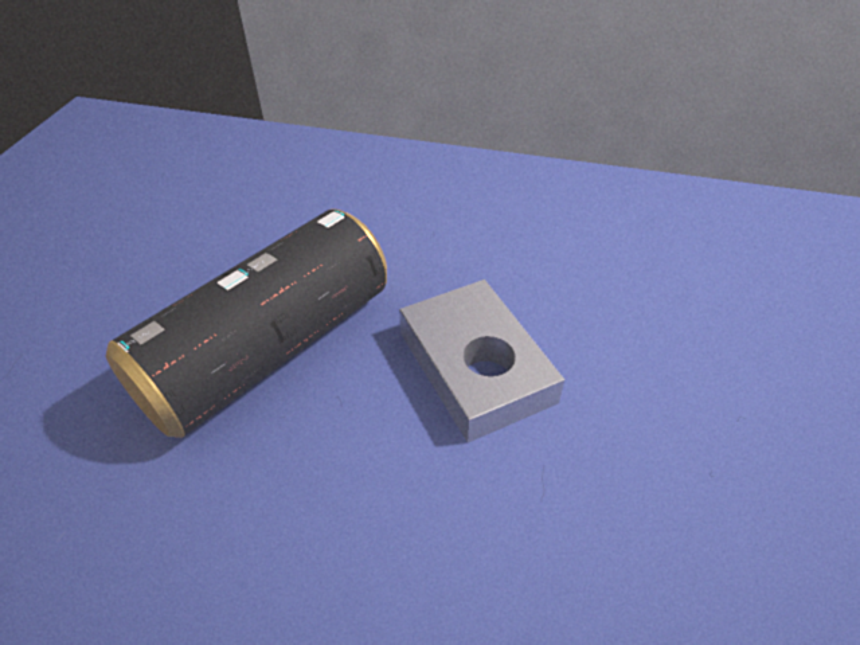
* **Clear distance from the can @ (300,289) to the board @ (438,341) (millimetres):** 18 mm
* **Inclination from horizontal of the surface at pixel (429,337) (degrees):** 1°
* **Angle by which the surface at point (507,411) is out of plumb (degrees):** 1°
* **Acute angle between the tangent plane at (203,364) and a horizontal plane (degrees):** 53°
